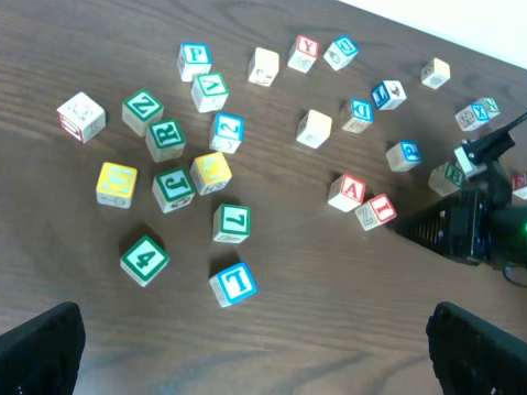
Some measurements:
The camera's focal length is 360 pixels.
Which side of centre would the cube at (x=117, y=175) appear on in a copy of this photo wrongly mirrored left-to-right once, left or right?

right

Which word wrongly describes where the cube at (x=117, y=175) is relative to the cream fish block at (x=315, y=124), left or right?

right

